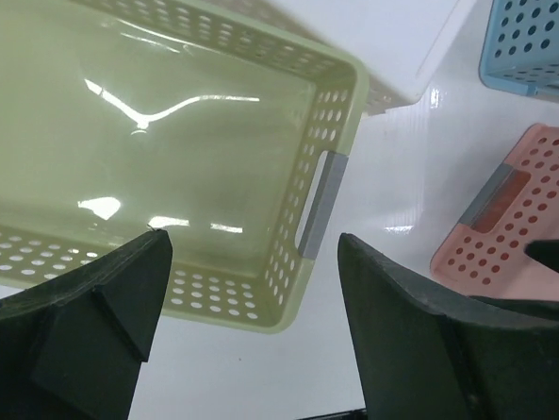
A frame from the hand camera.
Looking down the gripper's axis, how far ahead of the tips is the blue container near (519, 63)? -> 22.6 cm in the pointing direction.
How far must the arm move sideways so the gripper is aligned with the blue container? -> About 23.6 cm to the right, I think.
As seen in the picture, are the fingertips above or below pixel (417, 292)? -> The fingertips appear above pixel (417, 292) in the picture.
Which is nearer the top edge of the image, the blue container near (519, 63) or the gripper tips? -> The blue container near (519, 63) is closer to the top edge than the gripper tips.
